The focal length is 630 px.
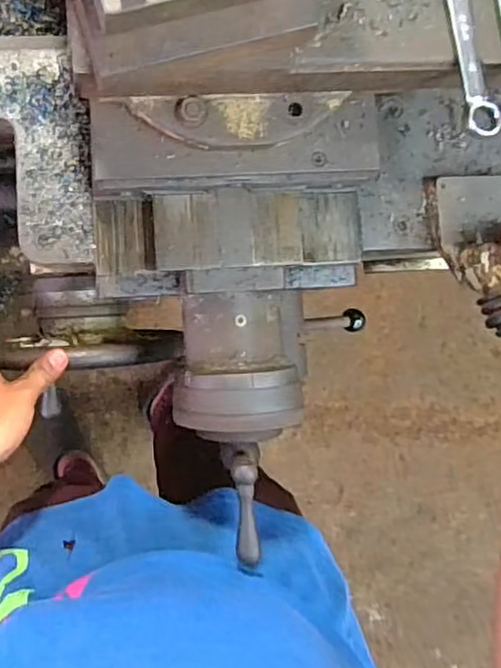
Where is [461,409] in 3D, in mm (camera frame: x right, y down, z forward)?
(455, 151, 1576)

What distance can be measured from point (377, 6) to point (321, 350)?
1.124 metres

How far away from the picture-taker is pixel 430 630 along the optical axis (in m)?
1.606

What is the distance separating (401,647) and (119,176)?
1457 millimetres

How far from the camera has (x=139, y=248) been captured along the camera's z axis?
1.625 ft

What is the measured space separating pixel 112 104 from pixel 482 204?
0.319 metres

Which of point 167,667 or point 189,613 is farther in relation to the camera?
point 189,613

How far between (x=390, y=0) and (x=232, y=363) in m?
0.281

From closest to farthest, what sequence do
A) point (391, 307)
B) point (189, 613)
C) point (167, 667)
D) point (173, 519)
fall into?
point (167, 667) < point (189, 613) < point (173, 519) < point (391, 307)

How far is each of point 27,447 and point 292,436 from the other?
59.3 cm

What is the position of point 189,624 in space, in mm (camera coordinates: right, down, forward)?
(-41, 169, 406)

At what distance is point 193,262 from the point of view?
0.488m

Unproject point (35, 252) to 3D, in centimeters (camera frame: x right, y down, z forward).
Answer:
(-17.2, -6.6, 47.6)

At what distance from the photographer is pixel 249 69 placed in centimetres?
39.2

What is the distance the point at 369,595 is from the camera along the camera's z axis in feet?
5.195

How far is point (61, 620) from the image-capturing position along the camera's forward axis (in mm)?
400

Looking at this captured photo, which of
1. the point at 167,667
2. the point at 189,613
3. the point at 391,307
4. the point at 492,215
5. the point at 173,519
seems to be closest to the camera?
the point at 167,667

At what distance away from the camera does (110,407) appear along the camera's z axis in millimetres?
1396

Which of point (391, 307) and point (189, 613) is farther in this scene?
point (391, 307)

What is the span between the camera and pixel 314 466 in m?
1.527

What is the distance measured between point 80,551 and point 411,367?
3.703ft

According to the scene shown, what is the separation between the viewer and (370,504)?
5.145 feet
